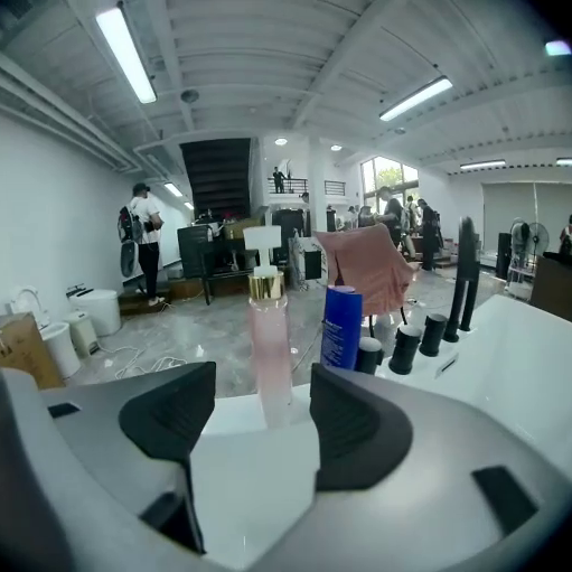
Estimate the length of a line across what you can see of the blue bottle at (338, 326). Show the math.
Actual span ≈ 4.5 cm
Endpoints: (325, 325), (361, 329)
Apparent span = √((361 − 325)² + (329 − 325)²) = 36 px
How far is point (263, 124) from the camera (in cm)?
223.1
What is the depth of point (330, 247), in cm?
112.9
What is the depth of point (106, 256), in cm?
229.0
